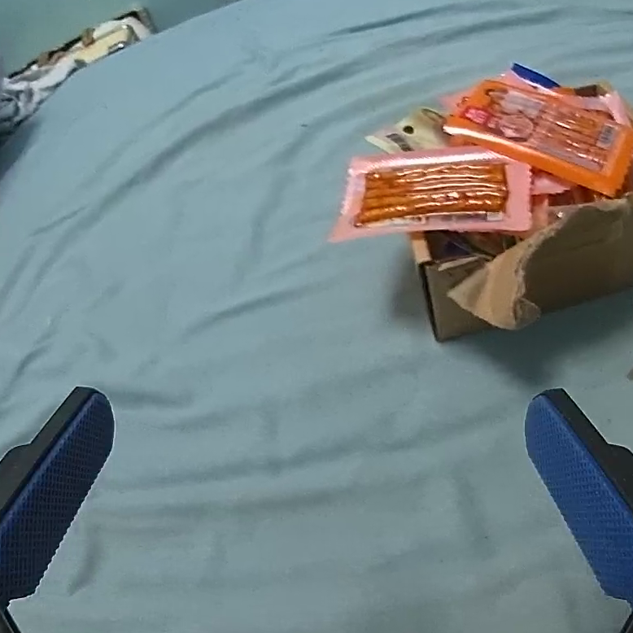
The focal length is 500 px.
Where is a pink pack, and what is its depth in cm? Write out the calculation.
Location: (437, 187)
Endpoints: (345, 197), (530, 188)
Size in the image = sqrt((530 - 345)^2 + (197 - 188)^2) = 185 px
Actual size: about 11.1 cm
Distance = focal length * actual size / size in the image = 500 * 11.1 / 185 = 30.0 cm
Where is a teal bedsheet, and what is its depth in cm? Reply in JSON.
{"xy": [319, 539], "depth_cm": 23.9}
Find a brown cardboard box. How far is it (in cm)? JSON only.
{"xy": [608, 246], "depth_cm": 25.2}
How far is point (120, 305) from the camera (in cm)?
39.9
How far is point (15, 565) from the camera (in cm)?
5.9
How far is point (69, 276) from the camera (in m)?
0.447
